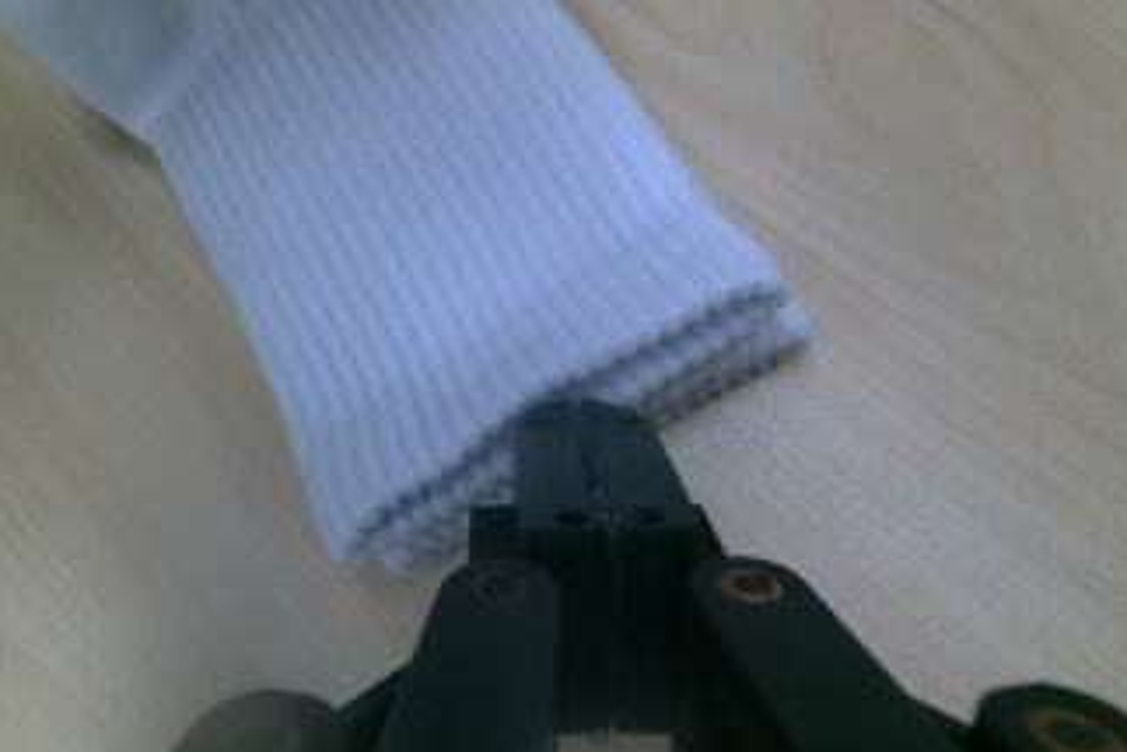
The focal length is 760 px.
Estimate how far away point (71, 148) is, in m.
0.154
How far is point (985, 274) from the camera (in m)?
0.113
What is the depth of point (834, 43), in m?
0.125
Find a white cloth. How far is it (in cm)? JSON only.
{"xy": [481, 260], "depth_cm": 10.8}
